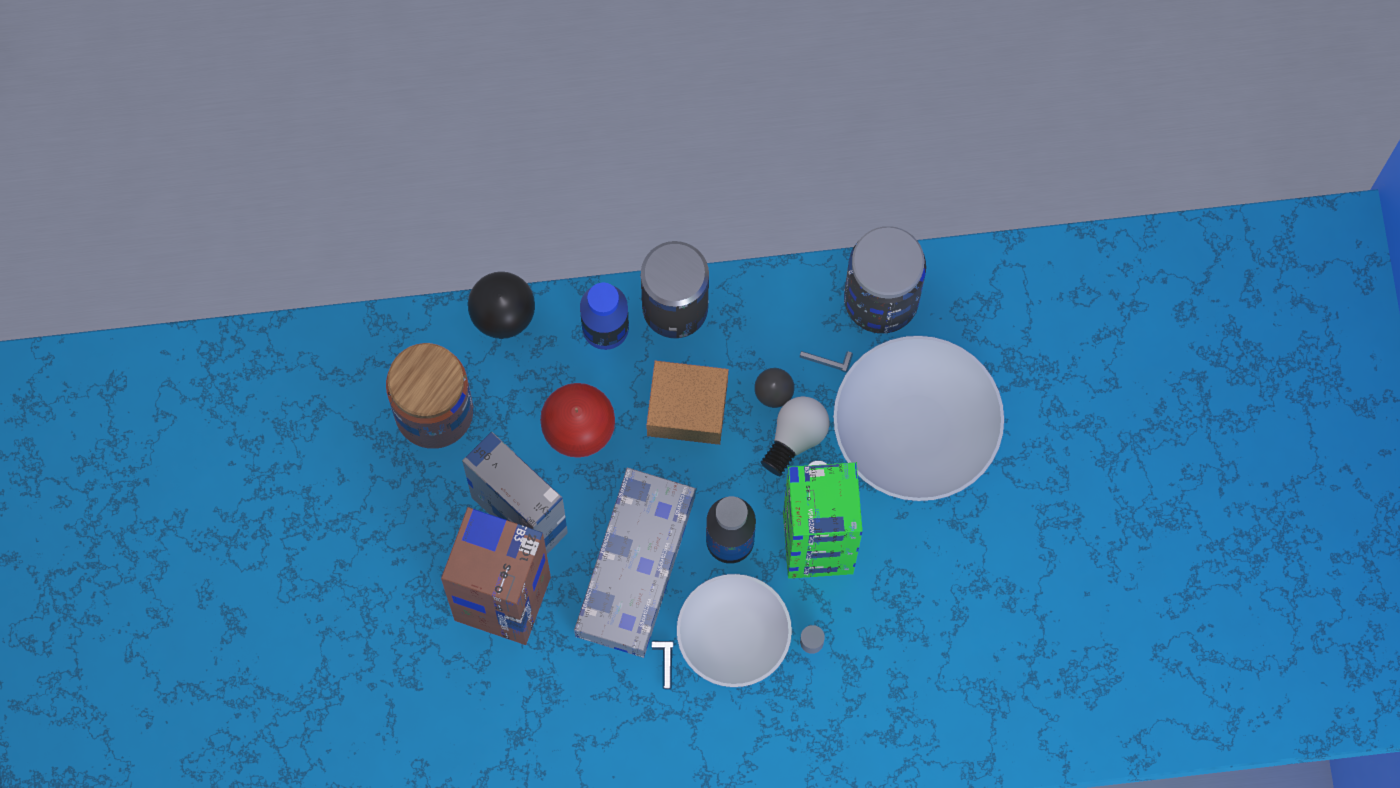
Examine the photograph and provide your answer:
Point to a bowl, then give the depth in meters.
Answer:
[734, 630], 3.496 meters

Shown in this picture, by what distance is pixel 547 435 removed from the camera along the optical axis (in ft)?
11.490

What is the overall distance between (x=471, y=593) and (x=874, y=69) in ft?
4.279

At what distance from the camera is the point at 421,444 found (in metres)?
3.529

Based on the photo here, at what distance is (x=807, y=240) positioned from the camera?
435.7 cm

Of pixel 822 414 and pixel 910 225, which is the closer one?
pixel 822 414

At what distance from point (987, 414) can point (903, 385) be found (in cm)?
9.0

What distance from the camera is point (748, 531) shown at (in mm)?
3431

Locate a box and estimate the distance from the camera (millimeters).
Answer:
[635, 562], 3480 millimeters

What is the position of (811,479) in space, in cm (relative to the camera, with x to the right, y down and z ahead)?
(10.4, 8.0, 334.1)

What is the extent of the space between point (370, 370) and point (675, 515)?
1.126 feet

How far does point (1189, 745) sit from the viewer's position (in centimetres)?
347.3

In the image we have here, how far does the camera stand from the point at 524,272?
4345 mm

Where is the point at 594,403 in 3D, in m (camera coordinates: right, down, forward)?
(-0.103, 0.009, 3.493)

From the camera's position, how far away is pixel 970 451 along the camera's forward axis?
353.4 cm

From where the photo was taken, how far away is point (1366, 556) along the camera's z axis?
11.553ft

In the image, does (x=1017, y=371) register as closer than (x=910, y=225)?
Yes

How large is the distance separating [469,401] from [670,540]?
238 millimetres
